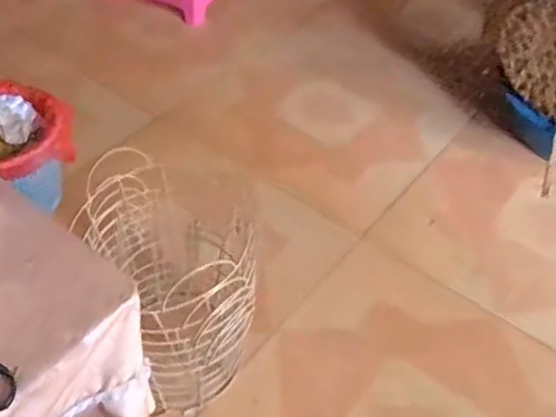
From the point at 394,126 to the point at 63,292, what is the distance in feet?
3.522

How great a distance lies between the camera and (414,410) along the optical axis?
1.084 metres

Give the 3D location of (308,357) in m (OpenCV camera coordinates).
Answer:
(0.050, 0.260, 1.135)

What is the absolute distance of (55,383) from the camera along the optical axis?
2.043ft

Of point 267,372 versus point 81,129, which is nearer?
point 267,372

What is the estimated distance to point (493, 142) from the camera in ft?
4.948

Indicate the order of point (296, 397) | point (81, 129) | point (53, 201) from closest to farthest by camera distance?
point (296, 397)
point (53, 201)
point (81, 129)

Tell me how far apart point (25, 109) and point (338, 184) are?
0.678 metres

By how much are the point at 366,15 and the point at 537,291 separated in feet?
3.118

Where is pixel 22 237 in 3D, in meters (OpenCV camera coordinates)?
(-0.297, 0.033, 0.713)

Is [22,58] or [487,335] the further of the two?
[22,58]

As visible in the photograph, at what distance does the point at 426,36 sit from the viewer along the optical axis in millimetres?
1738

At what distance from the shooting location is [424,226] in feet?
4.377

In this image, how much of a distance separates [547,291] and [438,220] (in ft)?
0.794

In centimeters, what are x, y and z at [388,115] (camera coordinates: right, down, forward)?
(27.5, -23.7, 159.9)

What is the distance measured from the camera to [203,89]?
1626 millimetres

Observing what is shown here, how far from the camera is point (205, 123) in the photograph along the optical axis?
59.29 inches

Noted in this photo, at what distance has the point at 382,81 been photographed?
1666mm

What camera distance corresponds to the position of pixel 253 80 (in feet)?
5.440

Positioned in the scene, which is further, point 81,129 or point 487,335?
point 81,129

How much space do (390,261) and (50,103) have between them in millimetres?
723

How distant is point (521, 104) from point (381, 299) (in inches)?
23.40

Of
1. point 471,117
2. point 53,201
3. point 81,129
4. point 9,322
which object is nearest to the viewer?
point 9,322
